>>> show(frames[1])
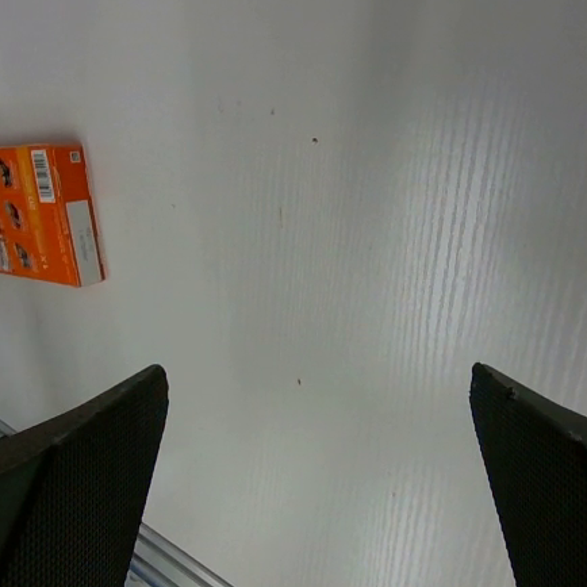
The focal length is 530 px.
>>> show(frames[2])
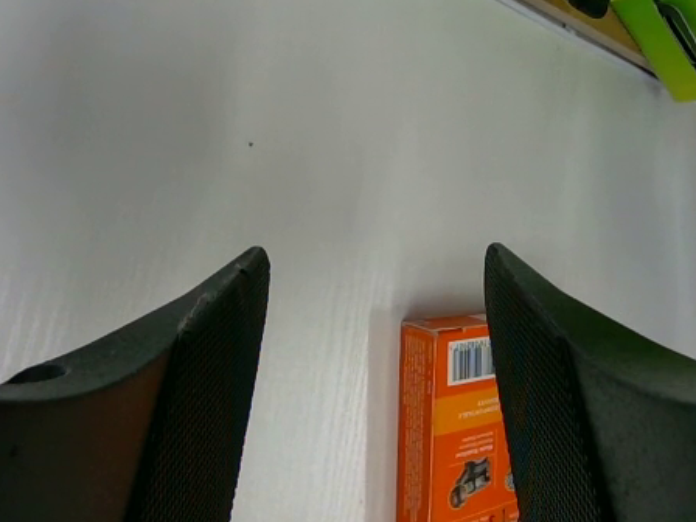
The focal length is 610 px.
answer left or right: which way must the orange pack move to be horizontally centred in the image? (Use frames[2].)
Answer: Left.
